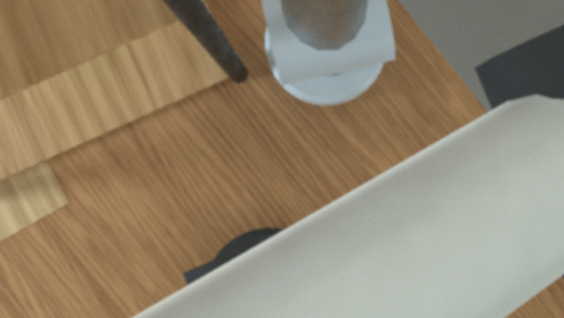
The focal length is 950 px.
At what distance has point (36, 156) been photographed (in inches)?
33.03

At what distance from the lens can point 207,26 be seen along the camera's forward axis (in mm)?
565

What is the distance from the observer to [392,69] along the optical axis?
2.742 feet

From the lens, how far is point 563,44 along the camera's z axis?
319mm

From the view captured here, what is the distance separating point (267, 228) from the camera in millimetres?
822

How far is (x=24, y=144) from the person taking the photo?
84.0cm
